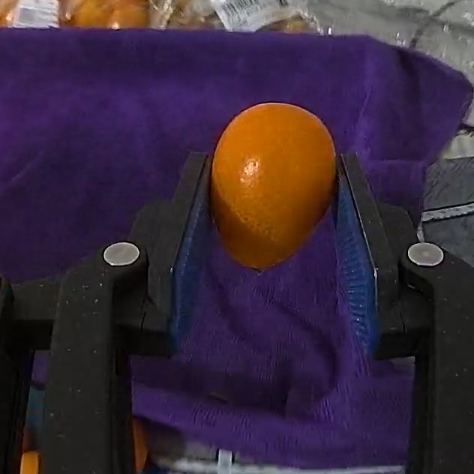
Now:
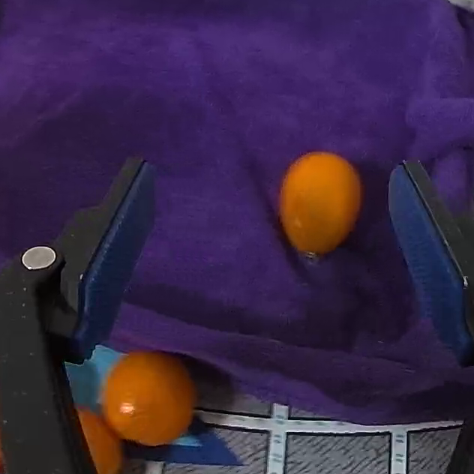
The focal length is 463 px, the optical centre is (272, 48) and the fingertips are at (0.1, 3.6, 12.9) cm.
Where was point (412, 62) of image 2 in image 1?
[351, 112]
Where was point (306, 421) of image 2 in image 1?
[249, 466]
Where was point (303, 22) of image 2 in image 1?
[245, 77]
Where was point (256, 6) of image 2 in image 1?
[200, 63]
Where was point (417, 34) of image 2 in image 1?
[355, 83]
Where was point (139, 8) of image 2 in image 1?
[92, 70]
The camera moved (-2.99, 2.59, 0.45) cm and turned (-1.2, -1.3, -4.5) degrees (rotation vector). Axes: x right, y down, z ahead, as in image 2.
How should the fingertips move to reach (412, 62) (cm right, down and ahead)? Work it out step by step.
Match in image 1: (351, 112)
Lens distortion: too large to triangulate
Depth ~ 24.3 cm
Right of the camera ~ 7.6 cm
Down from the camera ~ 0.8 cm
Offset = (right, down, depth) - fingertips = (7.6, 0.8, 24.3) - (0.1, 3.6, 12.9) = (7.5, -2.8, 11.4) cm
Between the fingers? no
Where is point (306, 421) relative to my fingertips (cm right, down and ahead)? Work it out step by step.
Match in image 1: (249, 466)
Lens distortion: too large to triangulate
Depth ~ 12.5 cm
Right of the camera ~ 1.2 cm
Down from the camera ~ 13.3 cm
Offset = (right, down, depth) - fingertips = (1.2, 13.3, 12.5) - (0.1, 3.6, 12.9) = (1.1, 9.7, -0.4) cm
Between the fingers? no
